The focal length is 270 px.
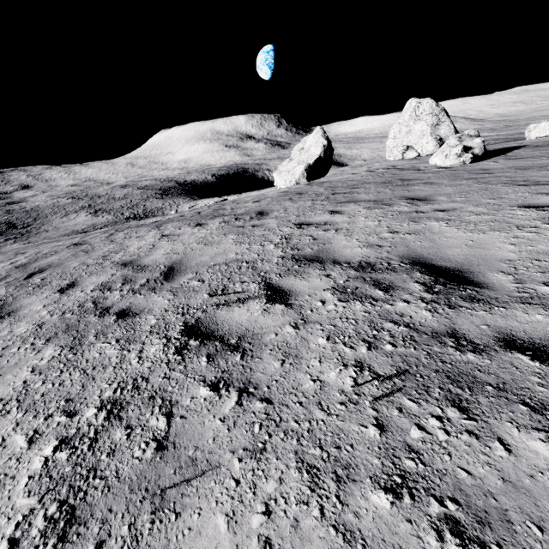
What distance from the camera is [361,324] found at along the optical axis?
2.55 meters

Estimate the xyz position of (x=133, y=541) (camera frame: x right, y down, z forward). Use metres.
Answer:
(-0.66, 1.26, 1.29)

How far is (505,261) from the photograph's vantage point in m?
3.21

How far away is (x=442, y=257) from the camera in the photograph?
3568 millimetres

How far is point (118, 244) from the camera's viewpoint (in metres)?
8.07

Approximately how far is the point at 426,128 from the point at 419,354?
3200 centimetres

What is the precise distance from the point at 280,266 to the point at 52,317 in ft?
10.8

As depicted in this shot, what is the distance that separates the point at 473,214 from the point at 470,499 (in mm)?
4916

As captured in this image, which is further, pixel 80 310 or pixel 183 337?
pixel 80 310

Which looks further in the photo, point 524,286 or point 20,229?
point 20,229

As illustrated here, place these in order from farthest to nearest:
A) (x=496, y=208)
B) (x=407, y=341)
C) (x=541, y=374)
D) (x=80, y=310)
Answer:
(x=496, y=208) > (x=80, y=310) > (x=407, y=341) > (x=541, y=374)

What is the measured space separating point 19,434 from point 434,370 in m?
3.03

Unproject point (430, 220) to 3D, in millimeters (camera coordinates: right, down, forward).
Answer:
(2812, -968, 4957)

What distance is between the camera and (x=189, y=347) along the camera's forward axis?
2.65 meters

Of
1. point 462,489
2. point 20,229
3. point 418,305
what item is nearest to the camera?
point 462,489

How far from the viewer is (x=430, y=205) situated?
231 inches

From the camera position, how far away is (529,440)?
142 centimetres

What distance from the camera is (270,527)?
4.12 feet

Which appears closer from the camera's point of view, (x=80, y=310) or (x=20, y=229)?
(x=80, y=310)

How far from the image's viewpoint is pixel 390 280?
3262mm

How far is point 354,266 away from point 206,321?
2104mm

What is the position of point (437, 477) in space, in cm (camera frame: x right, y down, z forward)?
(79, 99, 133)

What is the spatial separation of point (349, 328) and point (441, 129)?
32.2 m
